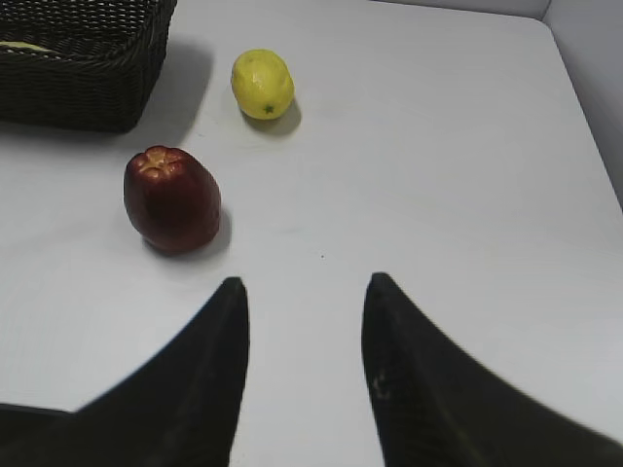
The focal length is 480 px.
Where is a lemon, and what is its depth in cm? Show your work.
Pixel: (262, 83)
Edge pixels: (247, 50), (277, 119)
Size in pixels = sqrt((277 - 247)**2 + (119 - 50)**2) = 75 px
True size ~ 6.7 cm
Distance from the camera = focal length * true size / size in pixels = 480 * 6.7 / 75 = 42.9 cm
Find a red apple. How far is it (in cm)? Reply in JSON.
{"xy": [172, 198], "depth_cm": 31.8}
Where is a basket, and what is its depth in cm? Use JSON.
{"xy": [78, 69], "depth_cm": 36.9}
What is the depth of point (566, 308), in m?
0.326
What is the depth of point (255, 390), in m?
0.302
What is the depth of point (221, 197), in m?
0.384
